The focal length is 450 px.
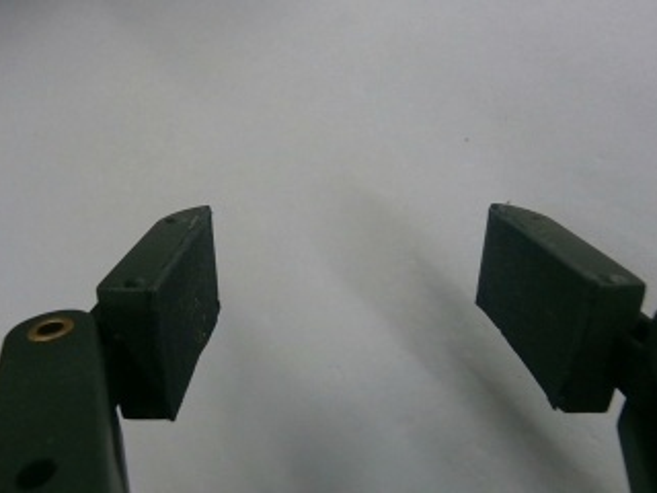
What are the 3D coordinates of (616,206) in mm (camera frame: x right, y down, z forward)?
(85, -12, 133)

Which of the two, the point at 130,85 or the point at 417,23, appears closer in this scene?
the point at 417,23

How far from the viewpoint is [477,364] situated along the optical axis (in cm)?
12.7

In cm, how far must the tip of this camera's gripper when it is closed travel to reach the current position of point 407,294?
3.4

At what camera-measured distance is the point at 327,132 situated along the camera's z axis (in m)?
0.171

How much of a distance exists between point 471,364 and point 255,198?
0.095 m

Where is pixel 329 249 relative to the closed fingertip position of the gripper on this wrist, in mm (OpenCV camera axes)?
(-6, -5, 40)

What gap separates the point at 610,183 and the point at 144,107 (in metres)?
0.190

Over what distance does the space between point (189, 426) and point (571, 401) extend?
0.114m

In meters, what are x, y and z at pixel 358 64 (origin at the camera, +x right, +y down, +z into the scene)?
(0.012, -0.073, 0.180)

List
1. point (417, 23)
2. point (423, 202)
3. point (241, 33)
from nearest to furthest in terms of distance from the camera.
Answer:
point (423, 202), point (417, 23), point (241, 33)

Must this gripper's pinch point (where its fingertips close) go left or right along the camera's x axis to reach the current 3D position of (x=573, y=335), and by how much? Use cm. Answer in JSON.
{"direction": "right", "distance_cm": 3.4}

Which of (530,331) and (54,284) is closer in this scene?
(530,331)

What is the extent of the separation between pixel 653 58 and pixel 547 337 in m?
0.121

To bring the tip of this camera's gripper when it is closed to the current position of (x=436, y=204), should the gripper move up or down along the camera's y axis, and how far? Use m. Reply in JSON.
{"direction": "up", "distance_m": 0.020}

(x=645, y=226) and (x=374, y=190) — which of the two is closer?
(x=645, y=226)

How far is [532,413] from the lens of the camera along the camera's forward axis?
0.390ft

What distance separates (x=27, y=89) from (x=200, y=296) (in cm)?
22.5

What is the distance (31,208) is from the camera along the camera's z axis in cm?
20.4

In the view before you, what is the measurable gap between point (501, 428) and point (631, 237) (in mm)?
66

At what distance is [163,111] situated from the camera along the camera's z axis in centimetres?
20.2

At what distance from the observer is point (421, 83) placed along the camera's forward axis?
168 mm

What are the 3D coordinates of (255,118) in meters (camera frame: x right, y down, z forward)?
(-0.030, -0.053, 0.184)

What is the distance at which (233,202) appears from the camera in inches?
6.75

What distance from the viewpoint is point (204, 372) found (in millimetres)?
149

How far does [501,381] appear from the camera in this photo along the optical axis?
124mm

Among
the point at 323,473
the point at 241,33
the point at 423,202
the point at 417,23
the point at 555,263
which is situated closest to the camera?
the point at 555,263
